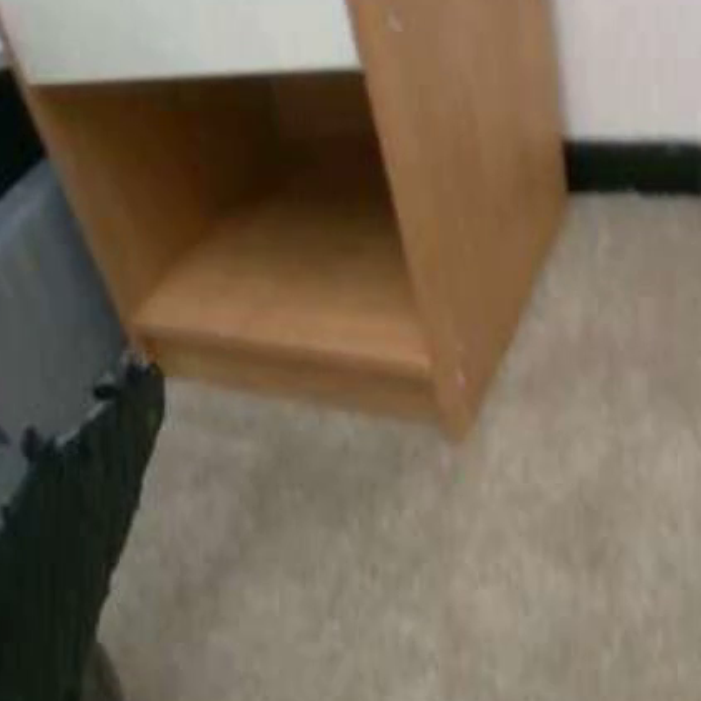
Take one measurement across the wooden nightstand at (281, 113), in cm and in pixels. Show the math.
Real size: about 51.9 cm
Edge pixels: (34, 113), (558, 113)
Size in pixels = 558 - 34 = 524 px
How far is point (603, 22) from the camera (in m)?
0.831
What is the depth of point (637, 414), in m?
0.708
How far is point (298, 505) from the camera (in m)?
0.740
